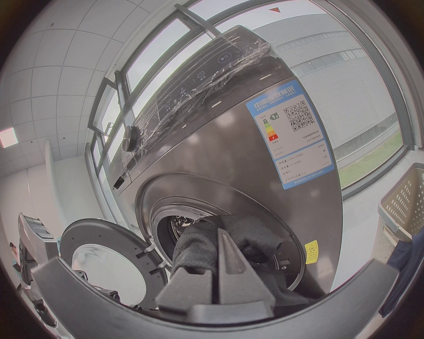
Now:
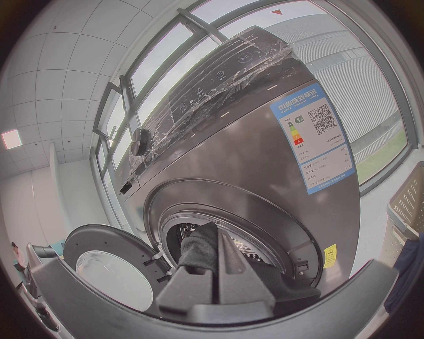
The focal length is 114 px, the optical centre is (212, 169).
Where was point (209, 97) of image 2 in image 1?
[189, 97]
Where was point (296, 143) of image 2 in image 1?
[271, 139]
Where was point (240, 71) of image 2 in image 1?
[219, 71]
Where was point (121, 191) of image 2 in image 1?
[114, 186]
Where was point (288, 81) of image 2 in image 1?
[265, 79]
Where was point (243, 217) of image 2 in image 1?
[225, 211]
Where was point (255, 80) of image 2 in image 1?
[232, 79]
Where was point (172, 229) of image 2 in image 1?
[162, 222]
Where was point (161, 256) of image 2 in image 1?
[153, 249]
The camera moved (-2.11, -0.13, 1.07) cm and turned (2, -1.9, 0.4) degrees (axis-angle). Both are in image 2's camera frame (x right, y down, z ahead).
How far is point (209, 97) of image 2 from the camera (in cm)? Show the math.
Same point in image 1: (189, 97)
Lens distortion: too large to triangulate
Estimated depth ~ 12.7 cm
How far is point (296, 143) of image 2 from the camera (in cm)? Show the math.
Same point in image 1: (271, 139)
Lens distortion: too large to triangulate
Estimated depth ~ 10.4 cm
